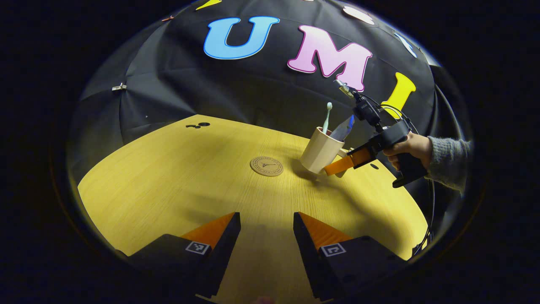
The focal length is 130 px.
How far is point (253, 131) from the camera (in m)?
0.571
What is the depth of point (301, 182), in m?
0.323
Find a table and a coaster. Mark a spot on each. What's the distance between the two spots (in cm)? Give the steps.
Table: pixel (202, 177), depth ≈ 26.0 cm
Coaster: pixel (266, 166), depth ≈ 35.4 cm
Offset across the image ≈ 13.6 cm
Depth offset = 35.4 - 26.0 = 9.4 cm
Straight-line distance = √(offset across the image² + depth offset²) = √(13.6² + 9.4²) = 16.5 cm
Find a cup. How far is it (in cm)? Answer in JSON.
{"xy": [319, 150], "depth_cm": 29.0}
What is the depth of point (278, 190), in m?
0.283
